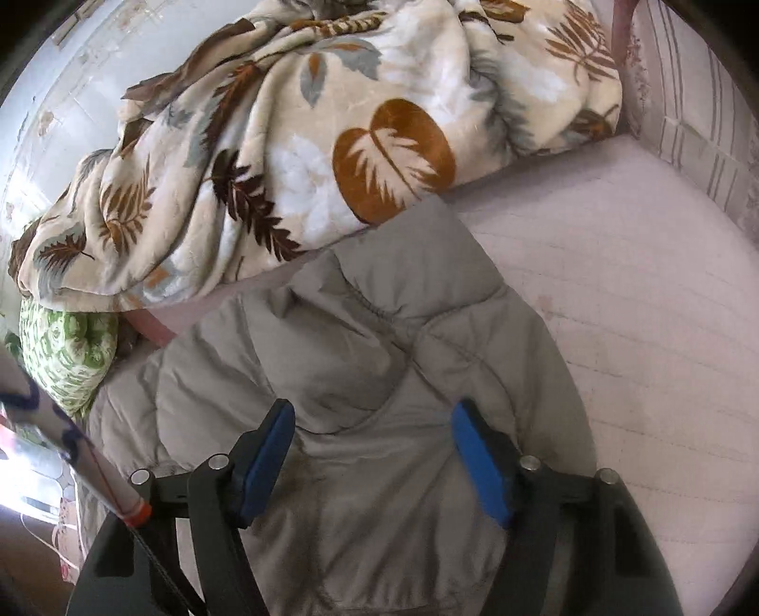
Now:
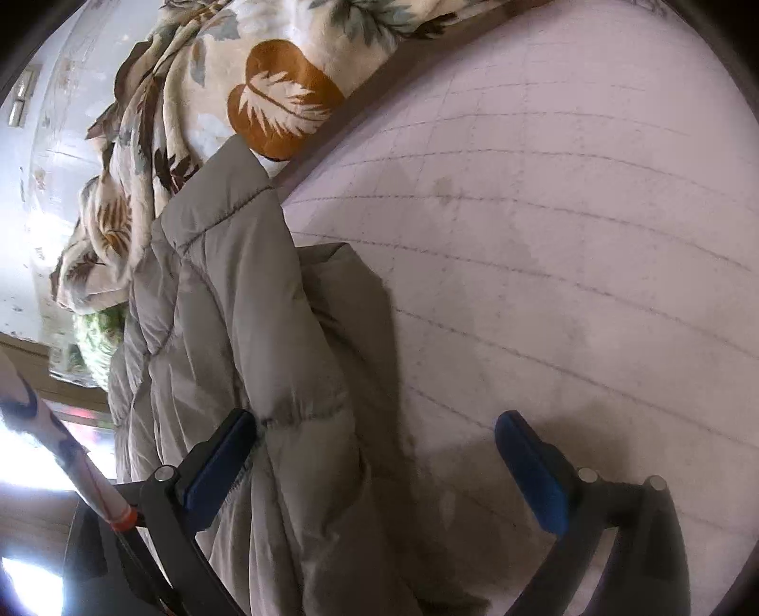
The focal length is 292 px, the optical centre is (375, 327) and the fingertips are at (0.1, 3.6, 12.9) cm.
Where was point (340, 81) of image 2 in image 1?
[460, 175]
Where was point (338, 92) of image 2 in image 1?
[450, 182]
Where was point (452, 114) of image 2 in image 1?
[542, 239]
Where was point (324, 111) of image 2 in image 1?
[430, 193]
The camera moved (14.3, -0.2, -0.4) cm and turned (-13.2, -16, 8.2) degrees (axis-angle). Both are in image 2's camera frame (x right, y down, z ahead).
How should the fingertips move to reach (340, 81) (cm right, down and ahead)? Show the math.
Same point in image 1: (460, 175)
Lens distortion: too large to triangulate
Estimated depth ≈ 18.2 cm
Right of the camera ≈ -2.9 cm
Down from the camera ≈ -21.0 cm
Offset = (right, down, depth) - fingertips = (-2.9, -21.0, 18.2) - (0.1, 3.6, 12.9) = (-3.0, -24.6, 5.3) cm
Would the fingertips close on that exact spot? no
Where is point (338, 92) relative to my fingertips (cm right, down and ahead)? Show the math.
Same point in image 1: (450, 182)
Lens distortion: too large to triangulate
Estimated depth ≈ 19.3 cm
Right of the camera ≈ -3.2 cm
Down from the camera ≈ -20.6 cm
Offset = (right, down, depth) - fingertips = (-3.2, -20.6, 19.3) - (0.1, 3.6, 12.9) = (-3.3, -24.2, 6.4) cm
Would the fingertips close on that exact spot? no
